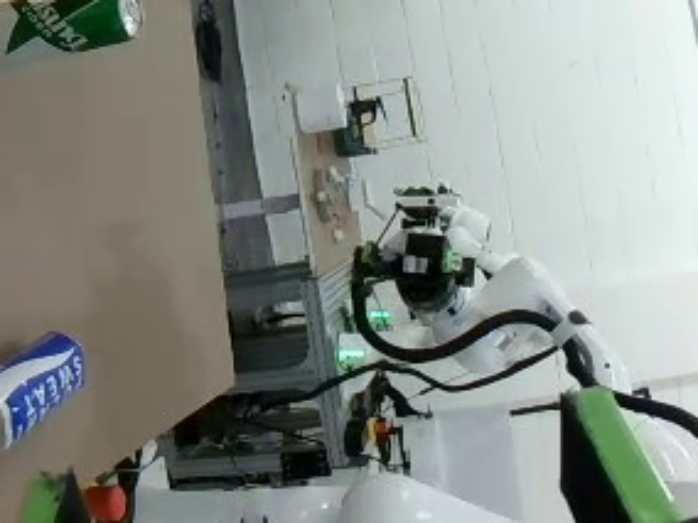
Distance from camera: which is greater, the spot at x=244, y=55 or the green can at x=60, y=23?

spot at x=244, y=55

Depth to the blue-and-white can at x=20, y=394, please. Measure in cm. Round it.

61

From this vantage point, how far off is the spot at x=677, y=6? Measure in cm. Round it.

442

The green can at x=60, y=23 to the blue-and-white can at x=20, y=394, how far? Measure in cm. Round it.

28

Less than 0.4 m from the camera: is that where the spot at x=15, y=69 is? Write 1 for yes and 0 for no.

0

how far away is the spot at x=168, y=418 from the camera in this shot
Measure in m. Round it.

0.98

